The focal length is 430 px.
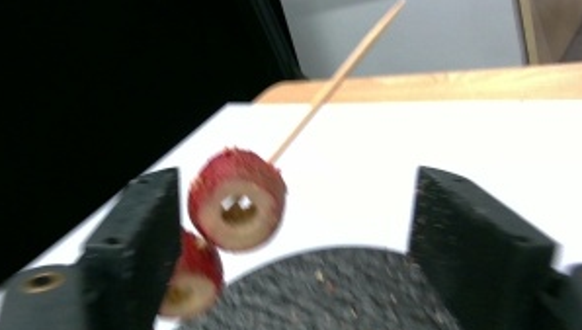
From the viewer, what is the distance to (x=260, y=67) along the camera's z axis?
5.402 feet

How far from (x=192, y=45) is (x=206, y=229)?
1.442 m

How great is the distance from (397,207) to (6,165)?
117.9cm

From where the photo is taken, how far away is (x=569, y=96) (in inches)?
14.27

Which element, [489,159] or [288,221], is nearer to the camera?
[489,159]

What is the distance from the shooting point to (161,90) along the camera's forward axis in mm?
1409

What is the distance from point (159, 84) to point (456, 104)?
119.0 centimetres

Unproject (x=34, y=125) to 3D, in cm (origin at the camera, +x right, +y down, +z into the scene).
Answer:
(-72.9, -11.1, 115.1)

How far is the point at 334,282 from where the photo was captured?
0.834 feet

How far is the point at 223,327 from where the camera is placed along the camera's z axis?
260mm

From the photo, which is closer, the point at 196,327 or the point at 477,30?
the point at 196,327

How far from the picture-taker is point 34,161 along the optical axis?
45.65 inches

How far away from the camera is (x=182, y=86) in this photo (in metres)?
1.465

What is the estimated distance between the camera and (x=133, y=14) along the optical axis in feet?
4.323

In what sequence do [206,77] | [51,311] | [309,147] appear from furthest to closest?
1. [206,77]
2. [309,147]
3. [51,311]

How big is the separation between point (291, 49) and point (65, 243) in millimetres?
1441

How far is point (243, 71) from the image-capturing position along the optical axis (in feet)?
5.357

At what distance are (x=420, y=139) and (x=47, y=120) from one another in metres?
1.150

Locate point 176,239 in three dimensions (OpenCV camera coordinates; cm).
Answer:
(-2.7, 1.8, 9.9)

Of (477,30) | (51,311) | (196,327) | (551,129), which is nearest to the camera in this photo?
(51,311)

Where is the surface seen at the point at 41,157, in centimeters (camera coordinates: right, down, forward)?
(-72.0, -2.3, 117.4)

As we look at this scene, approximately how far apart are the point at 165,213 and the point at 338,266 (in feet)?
0.615
